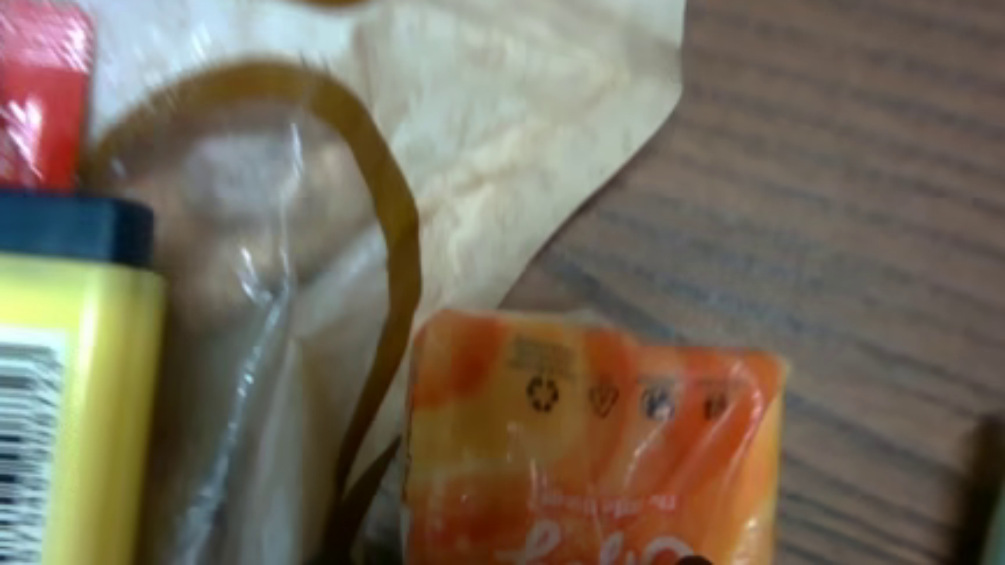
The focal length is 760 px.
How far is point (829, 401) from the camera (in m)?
0.130
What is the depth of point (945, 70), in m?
0.137
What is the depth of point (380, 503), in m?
0.129
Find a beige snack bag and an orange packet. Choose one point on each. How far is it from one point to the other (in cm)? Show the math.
Beige snack bag: pixel (352, 43), depth: about 9.4 cm
Orange packet: pixel (596, 438), depth: about 9.2 cm
Gap across the image: about 5.8 cm
Depth gap = 9.4 - 9.2 = 0.2 cm
Distance = sqrt(gap across the image^2 + depth gap^2) = sqrt(5.8^2 + 0.2^2) = 5.8 cm
